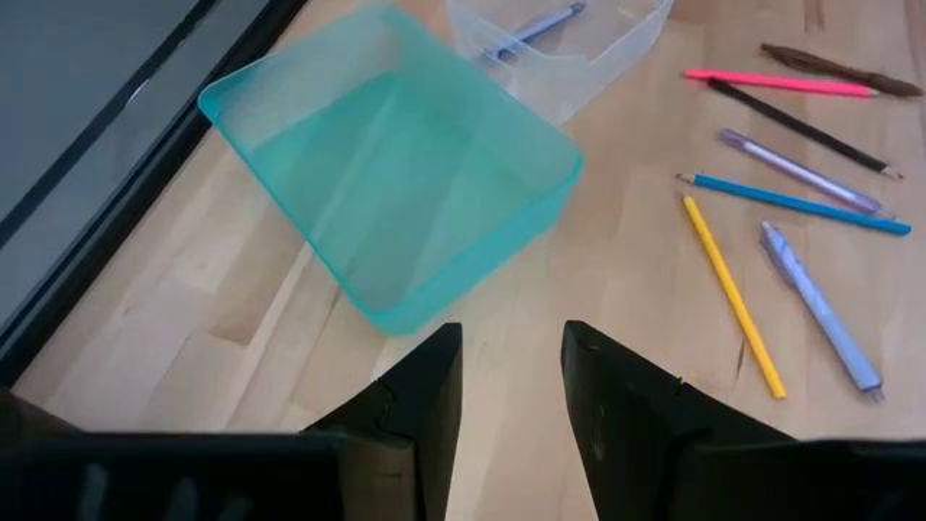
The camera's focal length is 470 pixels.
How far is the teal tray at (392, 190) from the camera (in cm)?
38.0
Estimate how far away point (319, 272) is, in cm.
36.3
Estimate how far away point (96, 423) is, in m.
0.314
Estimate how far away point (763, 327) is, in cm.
32.9
